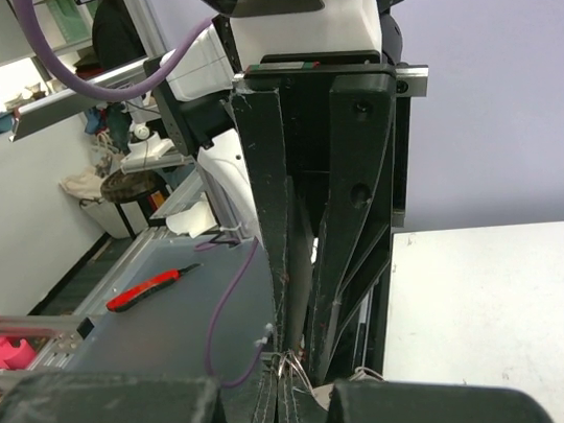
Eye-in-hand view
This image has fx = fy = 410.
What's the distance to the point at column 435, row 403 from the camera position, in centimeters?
~4.1 cm

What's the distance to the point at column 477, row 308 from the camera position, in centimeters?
~53.9 cm

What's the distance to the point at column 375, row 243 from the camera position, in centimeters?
~19.1 cm

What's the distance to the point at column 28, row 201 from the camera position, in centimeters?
~207.3 cm

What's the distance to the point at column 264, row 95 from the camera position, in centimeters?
~14.8 cm

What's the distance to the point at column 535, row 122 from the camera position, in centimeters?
~63.2 cm

